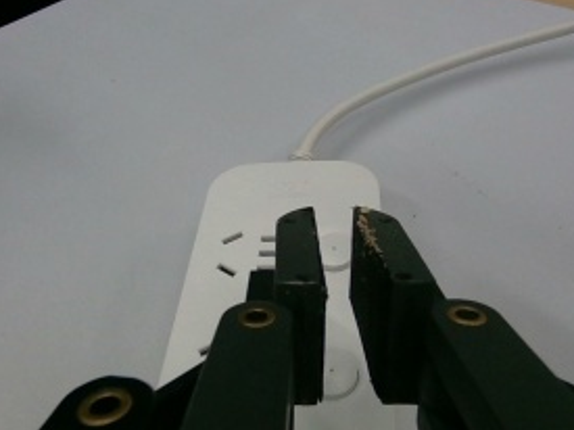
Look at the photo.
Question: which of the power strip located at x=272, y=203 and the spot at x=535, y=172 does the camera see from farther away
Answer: The spot at x=535, y=172.

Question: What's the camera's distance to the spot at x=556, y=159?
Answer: Around 20.6 centimetres.

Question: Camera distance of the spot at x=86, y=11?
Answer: Around 37.9 centimetres.

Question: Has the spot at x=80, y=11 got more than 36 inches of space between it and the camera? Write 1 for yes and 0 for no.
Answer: 0

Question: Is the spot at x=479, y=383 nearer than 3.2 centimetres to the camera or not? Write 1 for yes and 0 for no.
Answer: 0

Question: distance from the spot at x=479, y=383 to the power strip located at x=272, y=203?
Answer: Around 12.3 centimetres.

